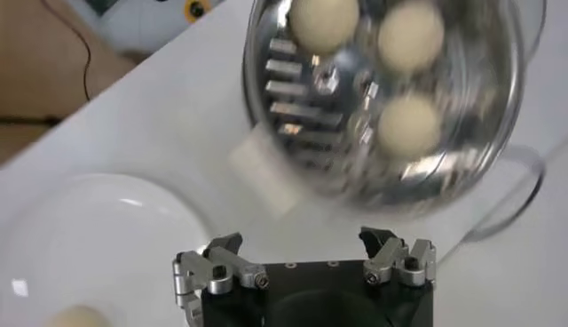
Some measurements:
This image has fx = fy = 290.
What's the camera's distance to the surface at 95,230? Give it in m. 0.437m
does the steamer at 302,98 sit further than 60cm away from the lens no
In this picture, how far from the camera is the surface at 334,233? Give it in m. 0.528m
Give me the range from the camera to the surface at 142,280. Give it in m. 0.457m
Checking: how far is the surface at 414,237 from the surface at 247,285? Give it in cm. 49.3cm
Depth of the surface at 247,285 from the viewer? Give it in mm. 144mm
